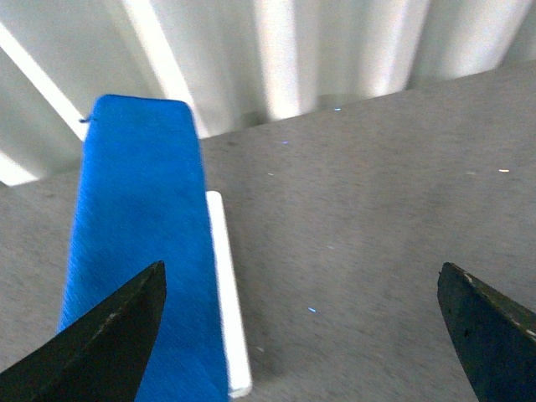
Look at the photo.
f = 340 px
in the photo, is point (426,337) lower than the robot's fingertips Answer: Yes.
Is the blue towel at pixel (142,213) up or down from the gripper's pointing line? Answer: Shift down.
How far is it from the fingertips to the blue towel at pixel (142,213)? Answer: About 19.6 cm straight-line.
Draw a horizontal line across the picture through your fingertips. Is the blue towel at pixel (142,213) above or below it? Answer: The blue towel at pixel (142,213) appears above the fingertips in the picture.
